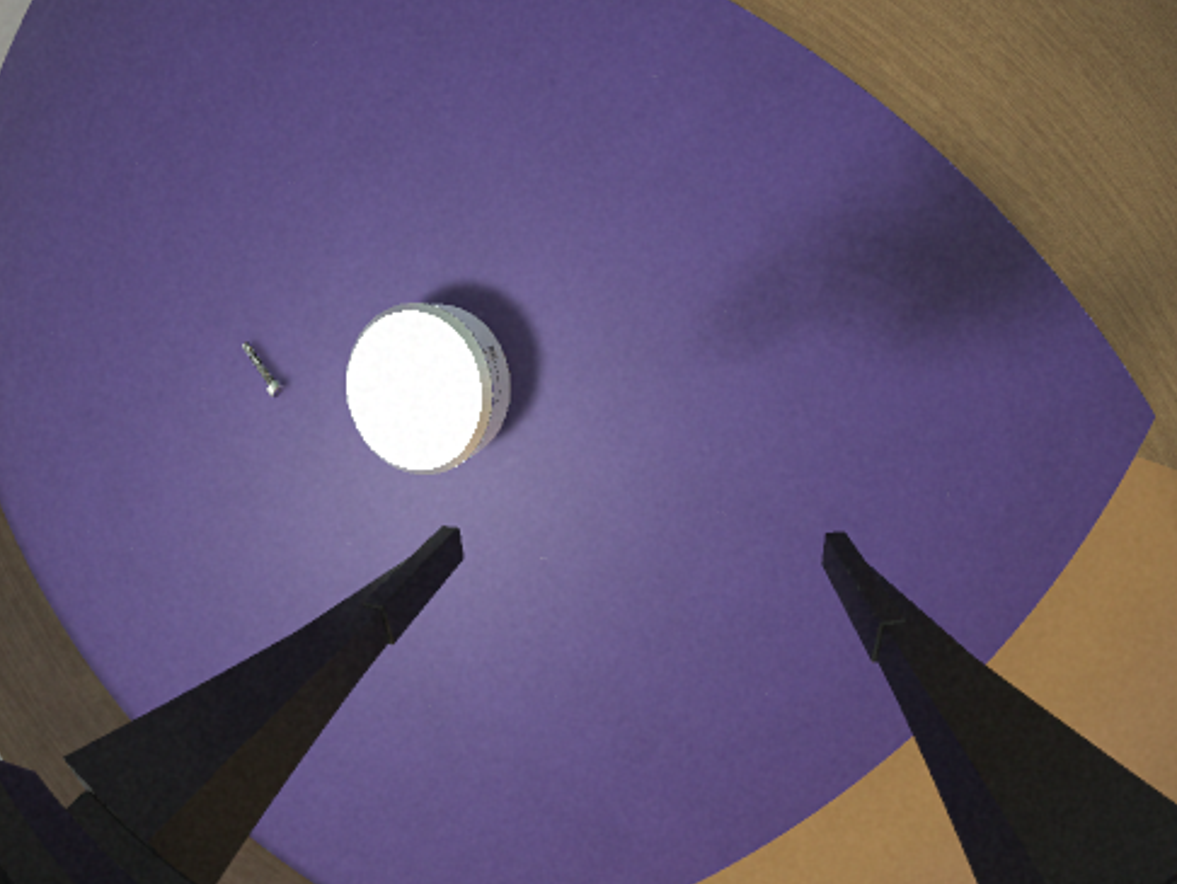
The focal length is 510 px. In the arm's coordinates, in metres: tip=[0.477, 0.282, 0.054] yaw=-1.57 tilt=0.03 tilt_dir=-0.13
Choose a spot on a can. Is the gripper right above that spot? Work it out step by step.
Can: at (427, 386)
Where the gripper would land: (658, 431)
Offset right in the image ≈ -0.108 m
Offset up in the image ≈ 0.027 m
Image right, in the arm's axes = (cos(yaw), sin(yaw)) = (cos(-1.57), sin(-1.57)) = (0.001, -1.000)
Image up, in the arm's axes = (-sin(yaw), cos(yaw)) = (1.000, 0.001)
Move = offset right × image right + offset up × image up = -0.108 × (0.001, -1.000) + 0.027 × (1.000, 0.001) = (0.027, 0.108) m
Target = tip + move = (0.477, 0.282) + (0.027, 0.108) = (0.504, 0.390) m
Distance to move = √(0.027² + 0.108²) = 0.111 m
Lined up (within 0.02 m)? 0.111 ≥ 0.02, so no
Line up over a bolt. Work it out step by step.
Bolt: at (265, 374)
Where the gripper would land: (658, 431)
Offset right in the image ≈ -0.249 m
Offset up in the image ≈ 0.032 m
Image right, in the arm's axes = (cos(yaw), sin(yaw)) = (cos(-1.57), sin(-1.57)) = (0.001, -1.000)
Image up, in the arm's axes = (-sin(yaw), cos(yaw)) = (1.000, 0.001)
Move = offset right × image right + offset up × image up = -0.249 × (0.001, -1.000) + 0.032 × (1.000, 0.001) = (0.032, 0.249) m
Target = tip + move = (0.477, 0.282) + (0.032, 0.249) = (0.509, 0.531) m
Distance to move = √(0.032² + 0.249²) = 0.251 m
Lined up before the move (within 0.02 m)? 0.251 ≥ 0.02, so no
